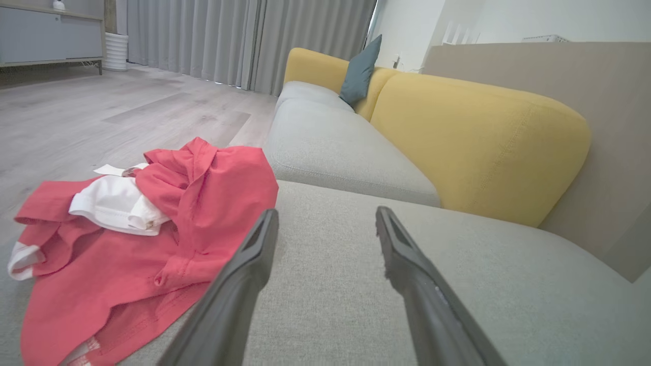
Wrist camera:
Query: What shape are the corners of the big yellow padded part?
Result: Smooth and rounded
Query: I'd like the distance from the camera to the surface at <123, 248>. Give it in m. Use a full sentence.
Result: The image puts the surface at <123, 248> at a depth of 0.217 m.
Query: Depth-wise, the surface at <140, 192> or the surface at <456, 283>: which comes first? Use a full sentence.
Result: Comparing the surface at <140, 192> and the surface at <456, 283>, the smaller distance from the camera belongs to the surface at <140, 192>.
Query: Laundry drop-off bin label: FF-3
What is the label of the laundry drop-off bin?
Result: The laundry drop-off bin is labelled FF-3.
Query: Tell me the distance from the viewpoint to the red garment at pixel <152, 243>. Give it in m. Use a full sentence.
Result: Along the camera's viewing axis, the red garment at pixel <152, 243> is 0.235 m out.
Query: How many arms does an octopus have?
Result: An octopus has eight arms.
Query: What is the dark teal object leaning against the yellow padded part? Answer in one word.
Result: Cushion
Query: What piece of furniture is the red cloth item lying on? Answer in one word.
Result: Sofa
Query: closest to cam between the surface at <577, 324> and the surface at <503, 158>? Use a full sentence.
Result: Weighing the surface at <577, 324> against the surface at <503, 158> for camera distance, the nearer is the surface at <577, 324>.
